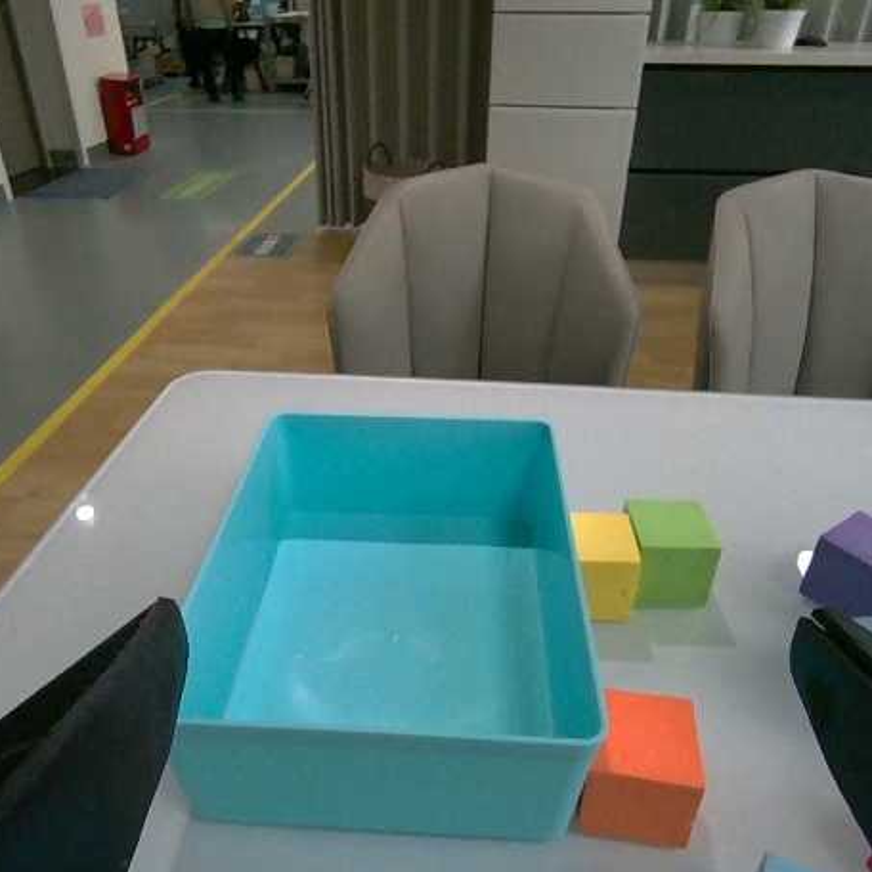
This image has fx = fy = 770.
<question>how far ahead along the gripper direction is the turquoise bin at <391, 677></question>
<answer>312 millimeters.</answer>
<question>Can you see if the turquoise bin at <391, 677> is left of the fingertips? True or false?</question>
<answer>True.</answer>
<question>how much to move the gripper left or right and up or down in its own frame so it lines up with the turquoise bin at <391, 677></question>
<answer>Left: 25 millimeters, down: 323 millimeters.</answer>
